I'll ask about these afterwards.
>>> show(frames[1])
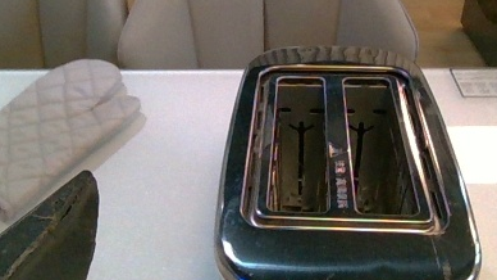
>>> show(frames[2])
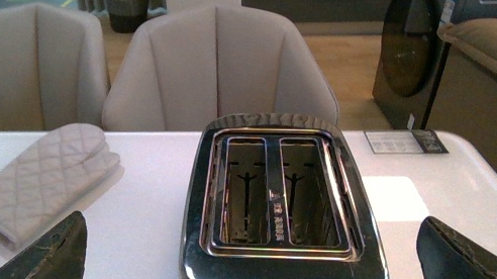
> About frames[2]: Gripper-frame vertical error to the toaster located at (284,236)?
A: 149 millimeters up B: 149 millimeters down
B
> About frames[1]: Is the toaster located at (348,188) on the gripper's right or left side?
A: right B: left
A
